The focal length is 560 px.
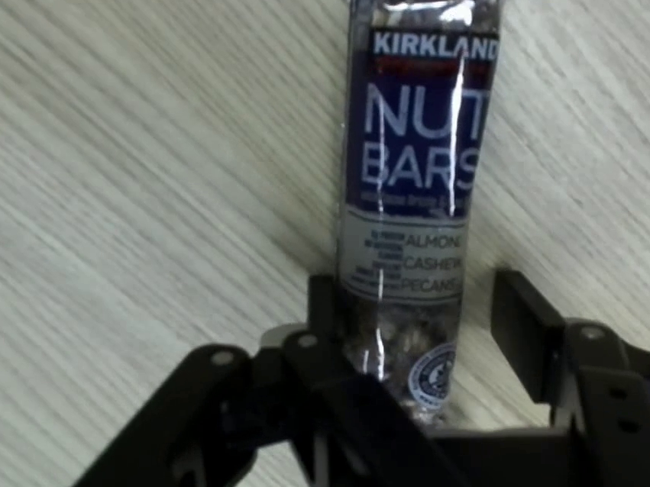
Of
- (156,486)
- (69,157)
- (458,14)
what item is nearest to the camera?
(156,486)

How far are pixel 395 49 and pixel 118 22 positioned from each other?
0.071 metres

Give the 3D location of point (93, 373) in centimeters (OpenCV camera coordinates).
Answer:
(-7.3, 4.1, 17.4)

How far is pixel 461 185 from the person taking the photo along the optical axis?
5.50 inches

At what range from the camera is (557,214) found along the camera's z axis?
0.534 feet

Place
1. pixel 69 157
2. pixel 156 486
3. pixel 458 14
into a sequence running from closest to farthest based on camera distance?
pixel 156 486, pixel 458 14, pixel 69 157

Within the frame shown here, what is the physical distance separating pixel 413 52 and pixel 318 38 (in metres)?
0.030

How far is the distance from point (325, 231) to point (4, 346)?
0.105 metres

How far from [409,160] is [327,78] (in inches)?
1.34

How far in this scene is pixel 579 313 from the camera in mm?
173

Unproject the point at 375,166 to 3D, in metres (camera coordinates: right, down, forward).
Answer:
(0.012, -0.019, 0.137)

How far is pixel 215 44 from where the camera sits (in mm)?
146

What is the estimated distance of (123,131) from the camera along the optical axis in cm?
15.1

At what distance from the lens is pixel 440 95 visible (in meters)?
0.130

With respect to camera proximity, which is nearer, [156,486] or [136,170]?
[156,486]

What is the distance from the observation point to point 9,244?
0.160 meters

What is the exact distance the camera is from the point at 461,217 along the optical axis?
0.471 ft

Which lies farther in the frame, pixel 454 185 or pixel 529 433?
pixel 454 185

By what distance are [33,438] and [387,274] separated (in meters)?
0.130

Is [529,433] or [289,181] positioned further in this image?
[289,181]

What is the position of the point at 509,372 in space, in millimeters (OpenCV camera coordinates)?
(59, 41, 179)

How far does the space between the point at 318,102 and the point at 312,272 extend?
0.161 ft

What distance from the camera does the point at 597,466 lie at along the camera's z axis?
0.261ft
